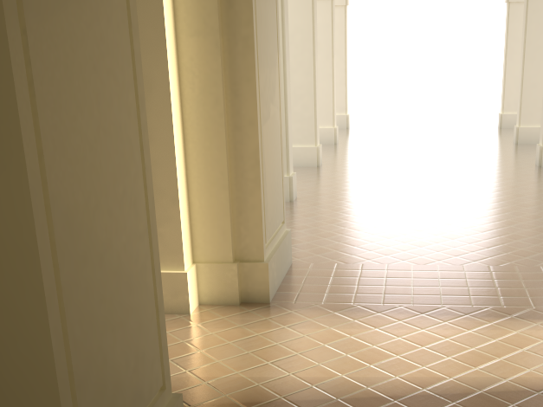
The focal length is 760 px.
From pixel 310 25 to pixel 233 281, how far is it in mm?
9536

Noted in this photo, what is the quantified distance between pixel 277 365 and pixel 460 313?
6.85 feet

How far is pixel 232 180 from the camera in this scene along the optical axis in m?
7.57

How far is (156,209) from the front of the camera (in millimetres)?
7338

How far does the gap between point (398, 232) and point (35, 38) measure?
7.89 meters

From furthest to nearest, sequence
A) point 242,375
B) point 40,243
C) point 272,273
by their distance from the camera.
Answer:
point 272,273 → point 242,375 → point 40,243

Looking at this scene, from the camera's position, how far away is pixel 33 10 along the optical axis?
3125 millimetres

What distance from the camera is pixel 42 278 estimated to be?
122 inches

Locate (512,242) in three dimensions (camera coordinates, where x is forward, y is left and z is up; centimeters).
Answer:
(975, -315, -49)

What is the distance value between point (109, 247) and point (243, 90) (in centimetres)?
384

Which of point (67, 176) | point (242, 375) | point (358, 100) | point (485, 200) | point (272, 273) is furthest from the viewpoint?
point (358, 100)

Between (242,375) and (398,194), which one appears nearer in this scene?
(242,375)

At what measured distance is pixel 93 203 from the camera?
11.8 ft

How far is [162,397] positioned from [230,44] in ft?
12.6

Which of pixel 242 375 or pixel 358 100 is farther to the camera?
pixel 358 100

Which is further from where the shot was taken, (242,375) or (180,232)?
(180,232)

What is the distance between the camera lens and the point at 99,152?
3.70m

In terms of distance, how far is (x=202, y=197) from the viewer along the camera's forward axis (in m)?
7.55

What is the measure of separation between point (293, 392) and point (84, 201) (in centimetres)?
271

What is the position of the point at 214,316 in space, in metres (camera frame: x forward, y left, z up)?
(7.36, 0.56, -1.10)

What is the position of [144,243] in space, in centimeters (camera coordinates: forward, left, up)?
(426, 70, -23)

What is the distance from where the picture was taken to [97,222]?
12.0 feet

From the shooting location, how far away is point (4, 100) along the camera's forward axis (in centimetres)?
298
